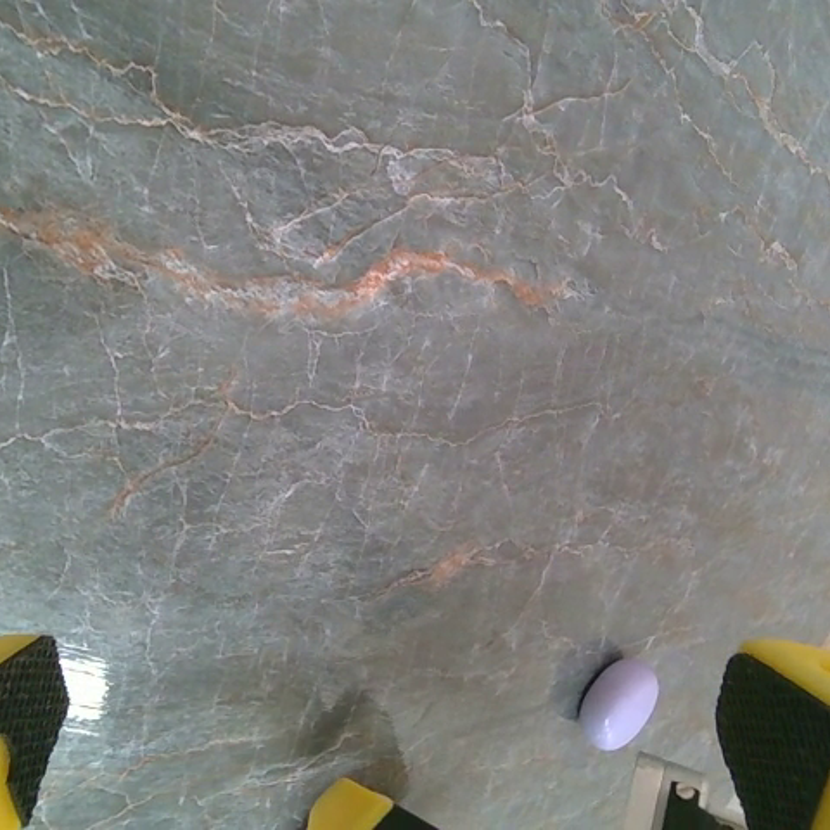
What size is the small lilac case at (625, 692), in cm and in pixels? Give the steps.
True size ≈ 4.9 cm
Endpoints: (589, 743), (646, 664)
Size in pixels = √((646 - 589)² + (743 - 664)²) = 97 px
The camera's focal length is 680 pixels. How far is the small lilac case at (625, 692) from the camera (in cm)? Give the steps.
Distance = focal length × true size / size in pixels = 680 × 4.9 / 97 = 34.4 cm
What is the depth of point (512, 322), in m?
0.220
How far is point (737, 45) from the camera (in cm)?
23.8
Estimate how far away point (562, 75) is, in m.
0.196
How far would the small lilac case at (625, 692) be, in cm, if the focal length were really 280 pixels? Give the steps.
Distance = focal length × true size / size in pixels = 280 × 4.9 / 97 = 14.1 cm
